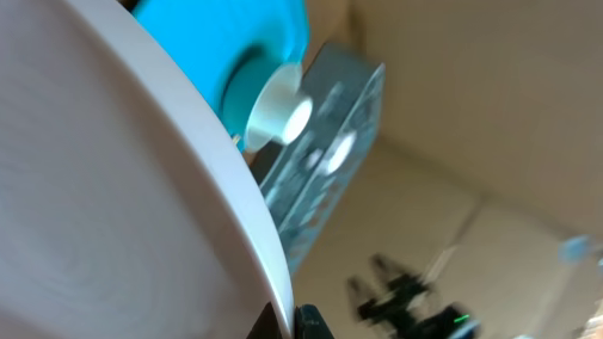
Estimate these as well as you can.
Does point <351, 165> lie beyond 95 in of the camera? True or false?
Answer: False
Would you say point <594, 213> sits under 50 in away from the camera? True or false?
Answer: True
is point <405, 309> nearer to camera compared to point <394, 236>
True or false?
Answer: True
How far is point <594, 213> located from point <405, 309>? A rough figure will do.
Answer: 21 in
